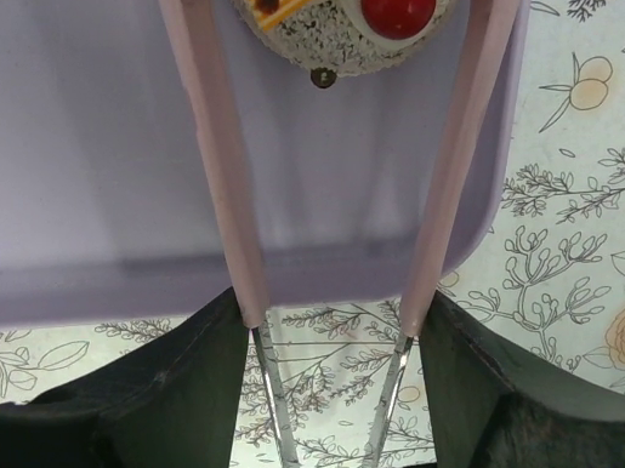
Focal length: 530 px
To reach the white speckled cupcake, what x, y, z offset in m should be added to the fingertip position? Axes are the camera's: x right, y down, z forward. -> [-0.001, -0.057, -0.045]
